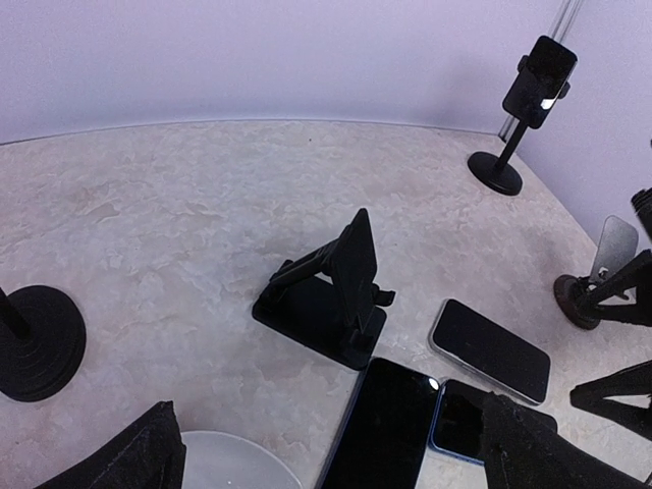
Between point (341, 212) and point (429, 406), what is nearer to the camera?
point (429, 406)

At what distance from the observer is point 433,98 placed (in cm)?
65.9

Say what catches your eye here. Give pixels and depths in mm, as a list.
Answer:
- empty black folding phone stand (336, 290): 248 mm
- pole stand (496, 174): 588 mm

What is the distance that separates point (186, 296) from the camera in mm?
316

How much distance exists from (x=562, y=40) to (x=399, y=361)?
778 mm

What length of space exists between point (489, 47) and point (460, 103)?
13.9 cm

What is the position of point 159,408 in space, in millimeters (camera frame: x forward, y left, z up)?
(85, 46, -45)

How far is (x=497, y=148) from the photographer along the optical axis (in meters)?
0.703

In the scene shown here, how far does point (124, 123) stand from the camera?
19.80 inches

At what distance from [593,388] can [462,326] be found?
0.611 feet

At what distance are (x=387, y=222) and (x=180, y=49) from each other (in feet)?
1.289

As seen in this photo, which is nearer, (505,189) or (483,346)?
(483,346)

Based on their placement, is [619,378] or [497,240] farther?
[497,240]

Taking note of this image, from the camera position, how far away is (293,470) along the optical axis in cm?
23.3

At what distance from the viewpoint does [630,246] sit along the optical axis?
0.359m

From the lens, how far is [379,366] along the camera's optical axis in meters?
0.301

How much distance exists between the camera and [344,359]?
0.303 m

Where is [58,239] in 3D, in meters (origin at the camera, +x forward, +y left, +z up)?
(0.318, 0.293, 0.006)
